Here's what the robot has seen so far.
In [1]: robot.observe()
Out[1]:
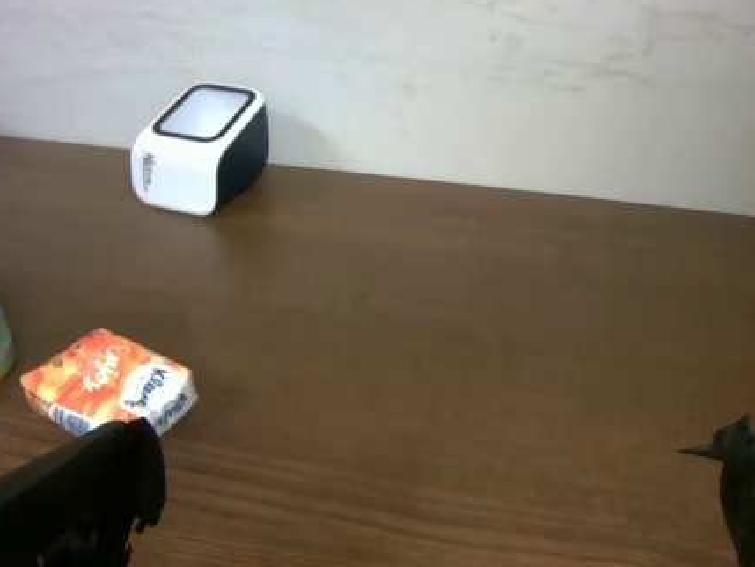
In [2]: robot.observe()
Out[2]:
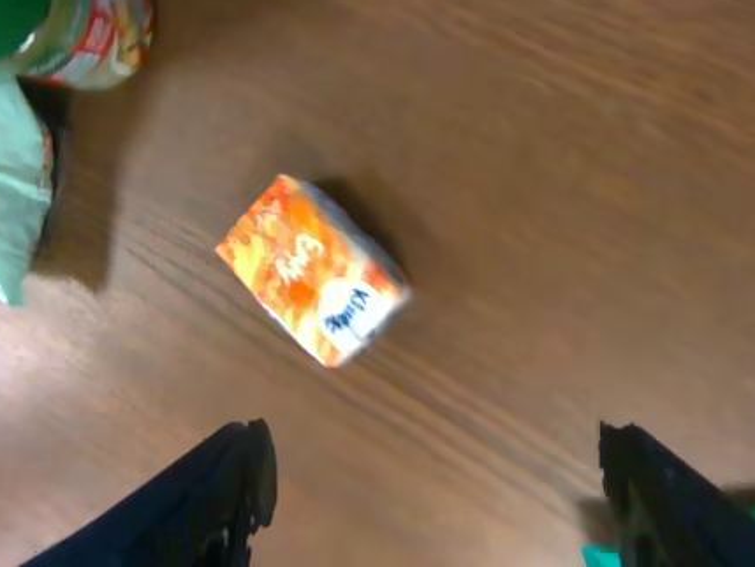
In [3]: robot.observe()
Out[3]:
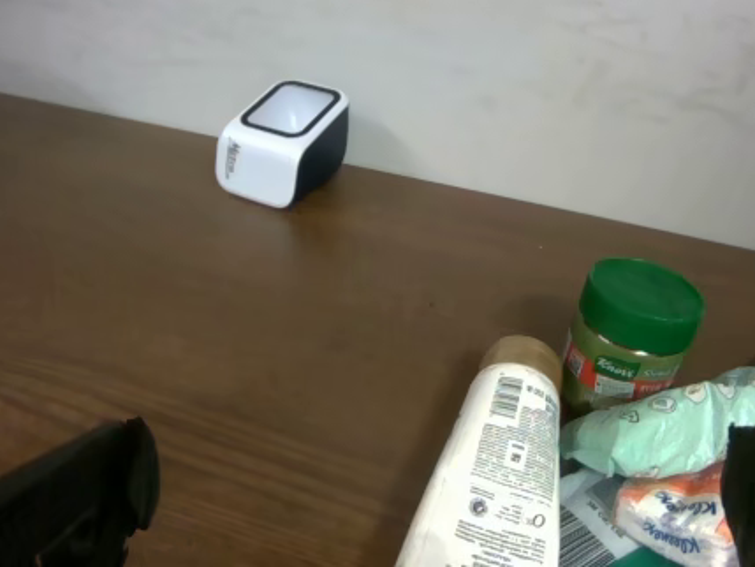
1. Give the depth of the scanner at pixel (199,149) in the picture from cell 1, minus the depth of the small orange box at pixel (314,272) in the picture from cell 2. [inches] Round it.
10 inches
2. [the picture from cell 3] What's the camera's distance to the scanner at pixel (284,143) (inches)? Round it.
20 inches
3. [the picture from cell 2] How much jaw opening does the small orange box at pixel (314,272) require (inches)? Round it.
2 inches
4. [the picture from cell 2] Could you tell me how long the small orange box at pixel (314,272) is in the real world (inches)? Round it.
3 inches
